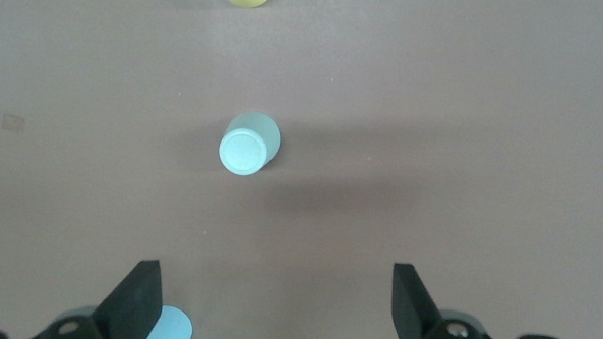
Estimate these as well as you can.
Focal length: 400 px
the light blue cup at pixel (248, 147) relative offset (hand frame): Left by 54 mm, up by 4 mm and forward by 298 mm.
